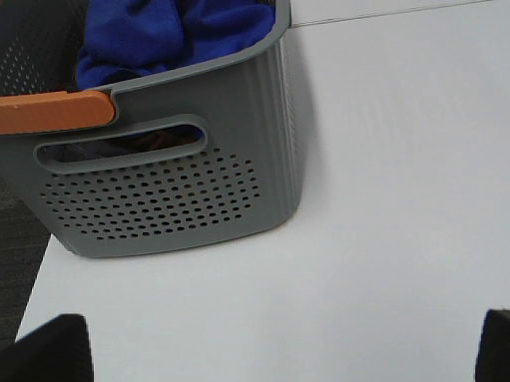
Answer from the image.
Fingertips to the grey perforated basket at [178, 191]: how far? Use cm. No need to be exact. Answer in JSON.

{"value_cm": 29}

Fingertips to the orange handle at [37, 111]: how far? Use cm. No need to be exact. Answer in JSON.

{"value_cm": 26}

